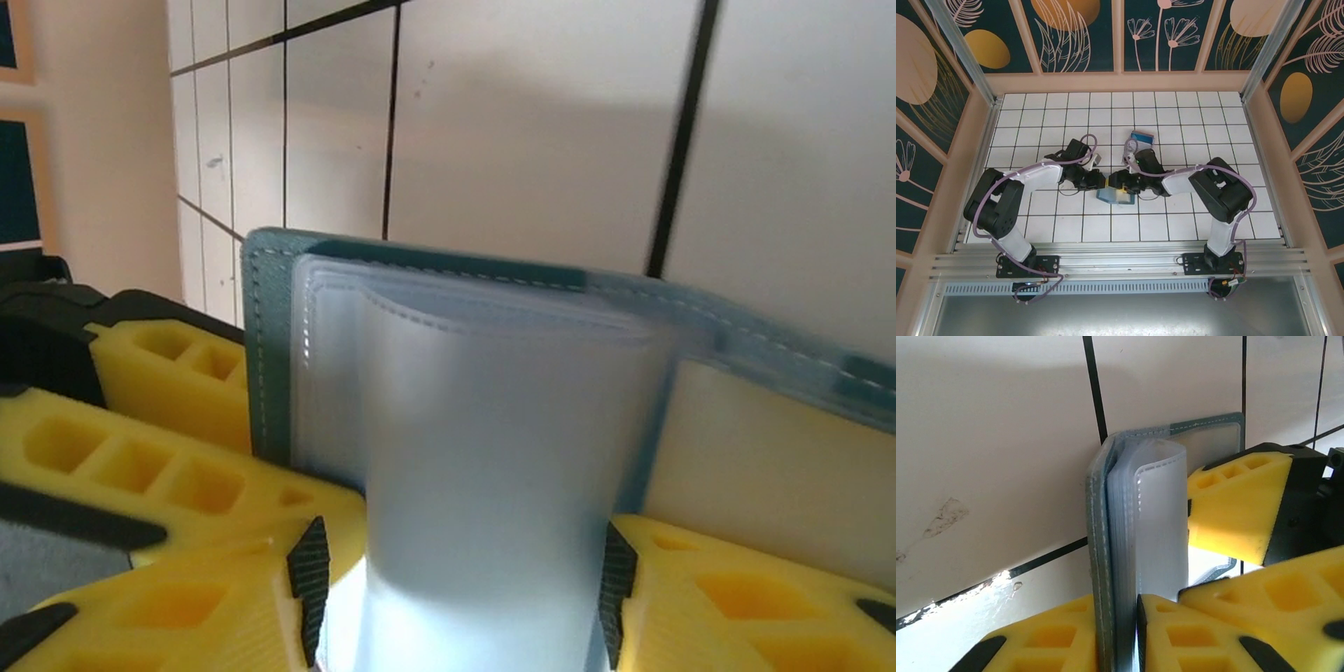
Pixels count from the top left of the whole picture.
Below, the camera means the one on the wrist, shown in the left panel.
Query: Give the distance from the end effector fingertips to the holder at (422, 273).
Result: approximately 46 millimetres
